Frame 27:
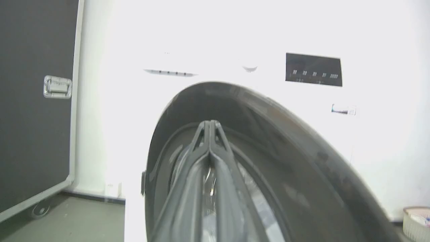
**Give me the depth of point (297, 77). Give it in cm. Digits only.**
42.1

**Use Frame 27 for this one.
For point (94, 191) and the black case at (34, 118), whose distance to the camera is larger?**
point (94, 191)

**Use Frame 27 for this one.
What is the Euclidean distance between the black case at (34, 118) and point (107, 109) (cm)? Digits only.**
32.9

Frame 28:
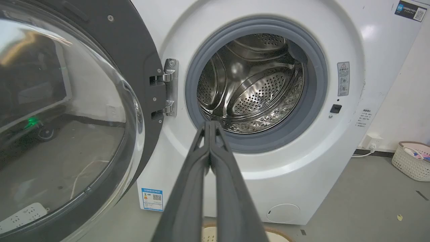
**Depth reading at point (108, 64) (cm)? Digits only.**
23.1

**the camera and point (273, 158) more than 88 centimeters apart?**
nope

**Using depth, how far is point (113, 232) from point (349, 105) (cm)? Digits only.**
77.4

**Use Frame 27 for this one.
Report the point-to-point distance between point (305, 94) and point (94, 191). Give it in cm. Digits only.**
127.2

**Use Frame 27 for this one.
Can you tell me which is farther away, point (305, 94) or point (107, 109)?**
point (107, 109)

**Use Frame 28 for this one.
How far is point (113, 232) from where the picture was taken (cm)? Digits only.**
50.9

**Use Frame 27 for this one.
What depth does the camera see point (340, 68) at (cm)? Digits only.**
44.1

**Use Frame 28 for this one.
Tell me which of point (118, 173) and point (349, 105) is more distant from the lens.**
point (349, 105)

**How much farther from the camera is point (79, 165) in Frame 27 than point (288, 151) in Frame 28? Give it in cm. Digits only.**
55.1

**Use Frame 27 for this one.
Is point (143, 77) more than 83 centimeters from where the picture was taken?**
nope

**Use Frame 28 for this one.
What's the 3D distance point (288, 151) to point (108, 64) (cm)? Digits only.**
45.1

